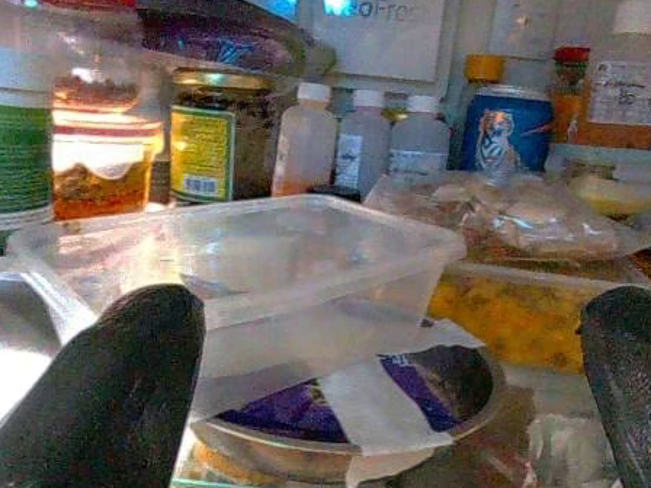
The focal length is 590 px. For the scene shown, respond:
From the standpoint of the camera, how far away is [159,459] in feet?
0.25

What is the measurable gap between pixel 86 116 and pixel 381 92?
21.8 cm

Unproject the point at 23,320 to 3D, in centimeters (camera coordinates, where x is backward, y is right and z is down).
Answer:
(-26.9, -13.7, 3.5)

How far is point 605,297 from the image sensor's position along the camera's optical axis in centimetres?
9.4

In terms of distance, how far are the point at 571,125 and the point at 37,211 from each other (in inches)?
13.90

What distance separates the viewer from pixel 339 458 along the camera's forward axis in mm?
199

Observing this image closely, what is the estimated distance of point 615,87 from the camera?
0.40 m

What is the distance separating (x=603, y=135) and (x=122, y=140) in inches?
12.56

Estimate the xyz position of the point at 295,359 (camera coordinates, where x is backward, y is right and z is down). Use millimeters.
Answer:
(-225, -11, 45)

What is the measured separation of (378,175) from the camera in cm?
44.1

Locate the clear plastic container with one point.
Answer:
(262, 275)

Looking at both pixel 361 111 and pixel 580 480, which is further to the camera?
pixel 361 111

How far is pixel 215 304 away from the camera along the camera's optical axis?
0.19 meters

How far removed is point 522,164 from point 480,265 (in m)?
0.13

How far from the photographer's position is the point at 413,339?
276 millimetres

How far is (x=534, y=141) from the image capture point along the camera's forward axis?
0.42 metres

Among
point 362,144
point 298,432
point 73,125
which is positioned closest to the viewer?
point 298,432

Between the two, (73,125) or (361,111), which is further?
(361,111)
